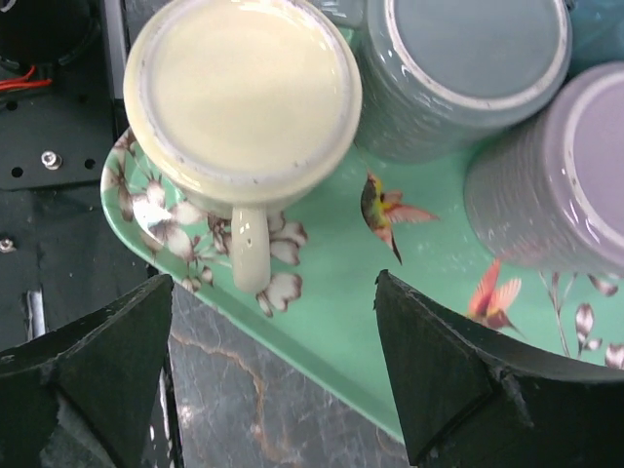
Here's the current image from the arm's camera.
How far do I shift left or right to line up with the green tray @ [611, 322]?
[a] left 22 centimetres
[b] right 22 centimetres
Answer: b
Is the cream mug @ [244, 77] less than 4 centimetres from where the fingers end?
[a] No
[b] Yes
Answer: a
What is the projected distance from the fingertips to the green tray along the approach direction?
[a] 5 centimetres
[b] 8 centimetres
Answer: a
